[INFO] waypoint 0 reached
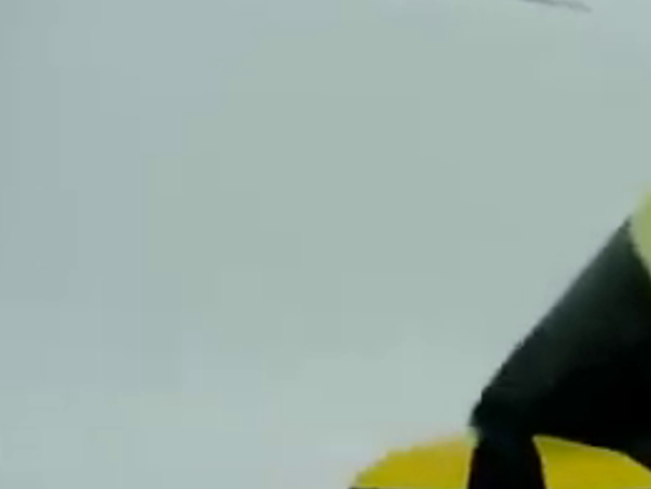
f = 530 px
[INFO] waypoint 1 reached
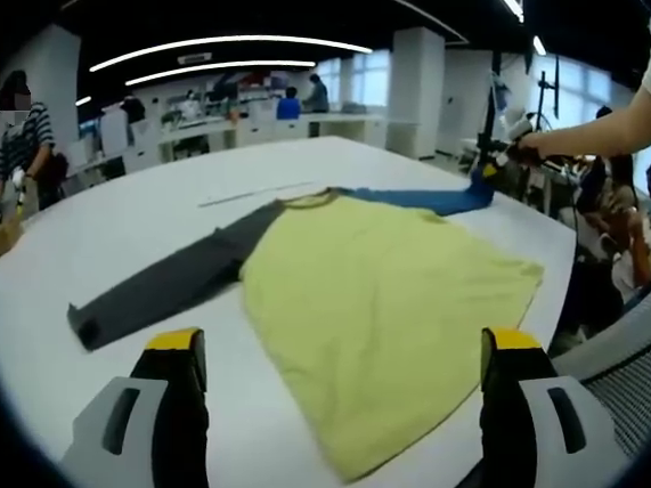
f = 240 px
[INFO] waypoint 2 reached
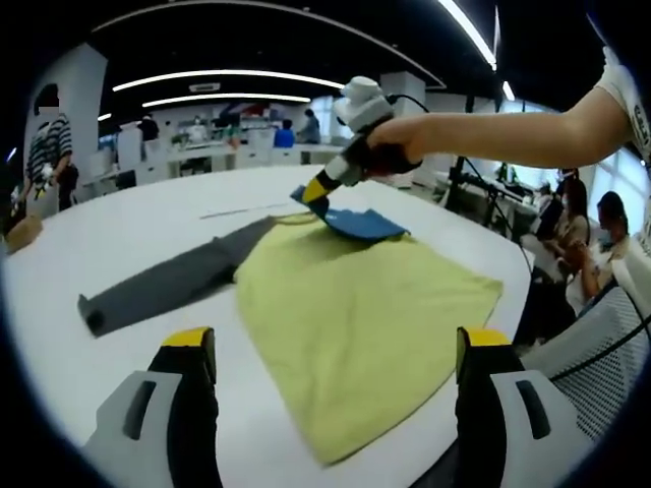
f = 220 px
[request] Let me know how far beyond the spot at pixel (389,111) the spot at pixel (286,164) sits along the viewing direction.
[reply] About 218.8 centimetres.
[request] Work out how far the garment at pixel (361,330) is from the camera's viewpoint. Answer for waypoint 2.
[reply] About 22.1 centimetres.
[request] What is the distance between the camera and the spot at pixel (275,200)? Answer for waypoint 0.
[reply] About 17.4 centimetres.
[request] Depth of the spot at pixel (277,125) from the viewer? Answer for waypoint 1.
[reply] About 224.1 centimetres.
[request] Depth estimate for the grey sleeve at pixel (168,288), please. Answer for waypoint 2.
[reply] About 22.8 centimetres.
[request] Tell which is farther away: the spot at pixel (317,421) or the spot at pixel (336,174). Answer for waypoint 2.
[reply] The spot at pixel (336,174).
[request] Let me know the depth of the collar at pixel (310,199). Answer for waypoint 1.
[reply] About 46.6 centimetres.
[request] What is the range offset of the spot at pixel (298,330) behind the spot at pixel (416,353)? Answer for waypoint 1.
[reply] About 3.1 centimetres.
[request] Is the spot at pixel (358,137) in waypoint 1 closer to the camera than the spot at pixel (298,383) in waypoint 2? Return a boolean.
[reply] False
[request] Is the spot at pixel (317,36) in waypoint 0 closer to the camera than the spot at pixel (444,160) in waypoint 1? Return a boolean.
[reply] True
